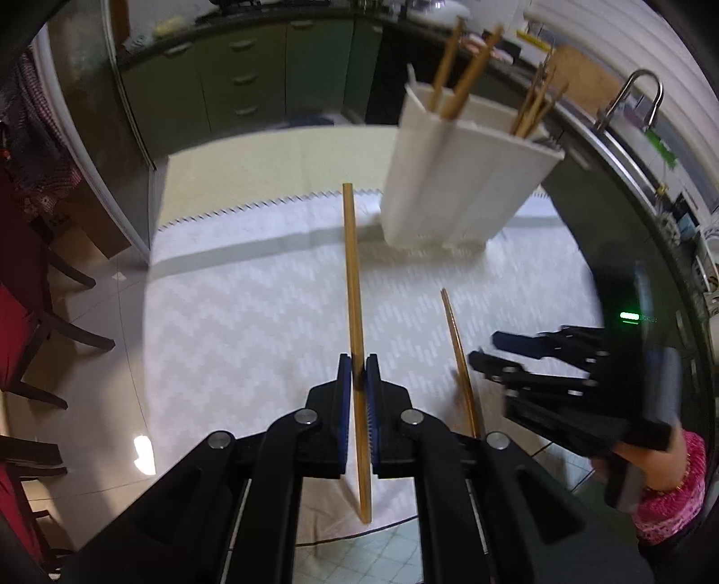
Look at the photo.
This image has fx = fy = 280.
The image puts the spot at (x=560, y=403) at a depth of twelve centimetres.
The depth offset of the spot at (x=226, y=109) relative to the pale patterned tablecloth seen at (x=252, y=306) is ninety-four centimetres.
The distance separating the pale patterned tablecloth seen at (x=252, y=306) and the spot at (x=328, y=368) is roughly nine centimetres.
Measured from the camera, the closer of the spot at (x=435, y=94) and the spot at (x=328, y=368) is the spot at (x=435, y=94).
